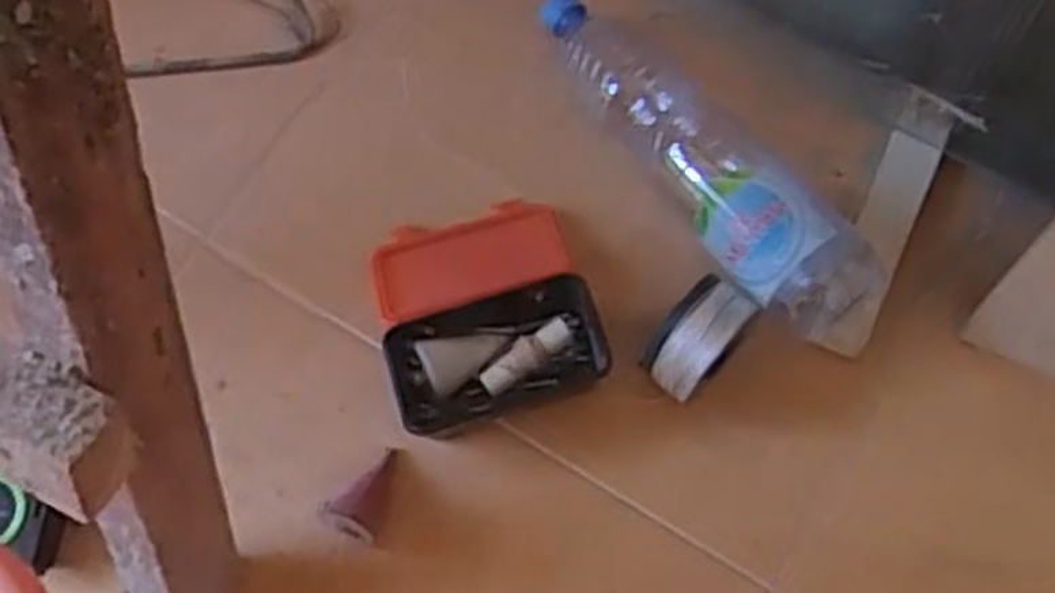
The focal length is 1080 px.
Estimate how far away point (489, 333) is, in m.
0.76
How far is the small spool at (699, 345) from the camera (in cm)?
76.0
